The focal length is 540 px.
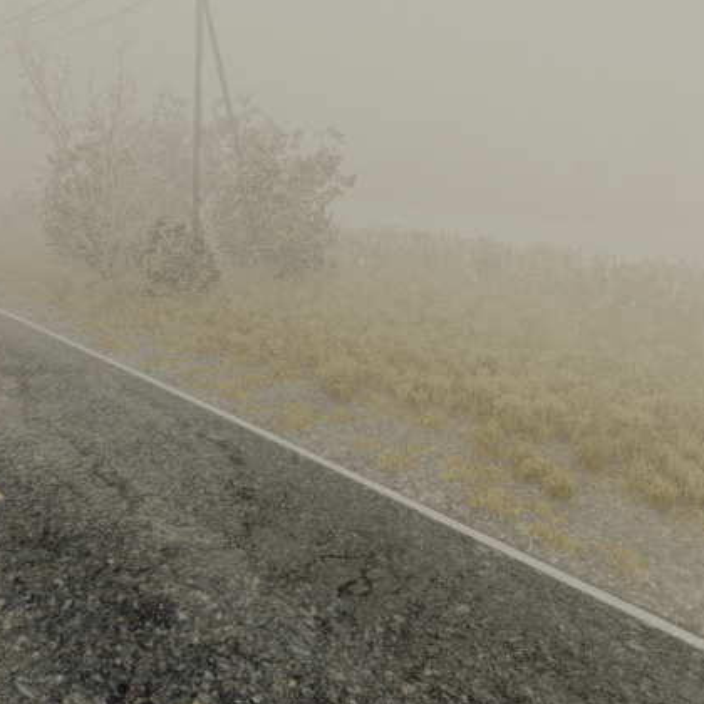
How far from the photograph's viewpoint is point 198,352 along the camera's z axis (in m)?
12.9

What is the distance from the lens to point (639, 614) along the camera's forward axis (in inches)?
234

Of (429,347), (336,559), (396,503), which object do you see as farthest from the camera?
(429,347)

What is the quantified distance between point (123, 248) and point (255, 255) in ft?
16.9

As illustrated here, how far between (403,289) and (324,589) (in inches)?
555

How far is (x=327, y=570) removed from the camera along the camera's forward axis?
6168mm

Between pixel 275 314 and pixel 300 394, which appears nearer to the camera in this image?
pixel 300 394

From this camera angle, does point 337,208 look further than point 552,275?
Yes

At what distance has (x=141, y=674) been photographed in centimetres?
489

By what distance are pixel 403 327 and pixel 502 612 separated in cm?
868

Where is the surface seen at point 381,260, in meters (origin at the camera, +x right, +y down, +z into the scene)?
(1.25, -4.11, 23.33)

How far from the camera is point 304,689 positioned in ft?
16.0

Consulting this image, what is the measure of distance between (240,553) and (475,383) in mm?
5648

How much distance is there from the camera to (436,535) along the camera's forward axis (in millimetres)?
6888

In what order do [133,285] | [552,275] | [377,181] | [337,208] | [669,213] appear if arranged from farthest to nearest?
[377,181]
[337,208]
[669,213]
[552,275]
[133,285]

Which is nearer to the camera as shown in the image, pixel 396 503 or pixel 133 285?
pixel 396 503

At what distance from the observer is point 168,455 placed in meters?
8.21

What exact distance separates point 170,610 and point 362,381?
6780 mm

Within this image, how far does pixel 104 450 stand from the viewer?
8223 millimetres
